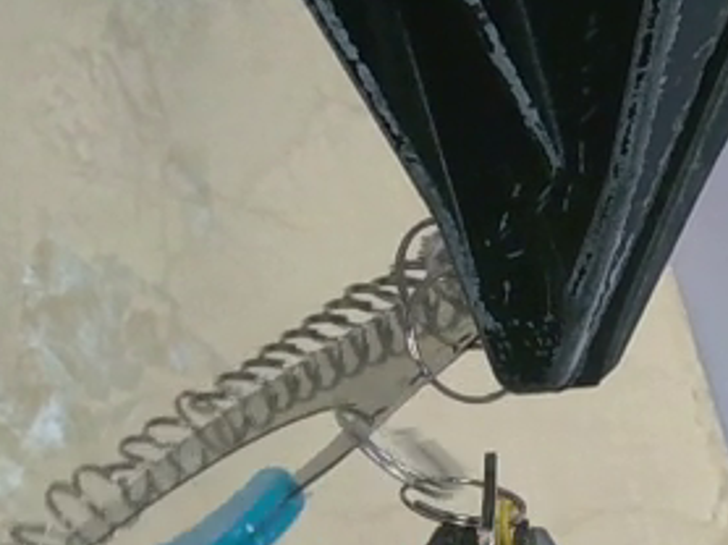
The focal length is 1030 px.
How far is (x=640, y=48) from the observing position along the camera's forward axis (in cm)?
12.0

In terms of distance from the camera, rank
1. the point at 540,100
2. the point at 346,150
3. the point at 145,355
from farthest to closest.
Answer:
1. the point at 346,150
2. the point at 145,355
3. the point at 540,100

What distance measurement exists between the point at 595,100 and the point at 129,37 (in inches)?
18.90

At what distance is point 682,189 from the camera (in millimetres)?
139

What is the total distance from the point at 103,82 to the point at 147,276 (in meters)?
0.10

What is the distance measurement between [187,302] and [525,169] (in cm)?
42.3

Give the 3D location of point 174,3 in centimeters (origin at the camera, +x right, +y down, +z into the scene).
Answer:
(-9.9, -14.1, 59.3)

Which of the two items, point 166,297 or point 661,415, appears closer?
point 166,297

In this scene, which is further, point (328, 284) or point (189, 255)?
point (328, 284)

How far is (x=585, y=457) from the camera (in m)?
0.66

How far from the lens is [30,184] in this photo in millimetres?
522

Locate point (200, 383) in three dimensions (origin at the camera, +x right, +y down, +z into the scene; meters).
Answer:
(-0.082, 0.057, 0.536)

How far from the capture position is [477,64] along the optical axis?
13.9cm

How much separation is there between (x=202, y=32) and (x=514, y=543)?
1.664 ft

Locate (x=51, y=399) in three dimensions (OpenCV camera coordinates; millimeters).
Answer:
(-144, 60, 496)

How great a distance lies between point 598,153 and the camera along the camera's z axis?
5.10 inches

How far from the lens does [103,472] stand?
19.19 inches

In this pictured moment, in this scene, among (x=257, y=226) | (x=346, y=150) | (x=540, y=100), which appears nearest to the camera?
(x=540, y=100)

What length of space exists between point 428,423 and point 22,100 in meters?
0.27

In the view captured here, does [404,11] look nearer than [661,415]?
Yes

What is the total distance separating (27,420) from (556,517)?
320 mm

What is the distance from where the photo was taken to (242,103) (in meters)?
0.60

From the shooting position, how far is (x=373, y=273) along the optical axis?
0.61m
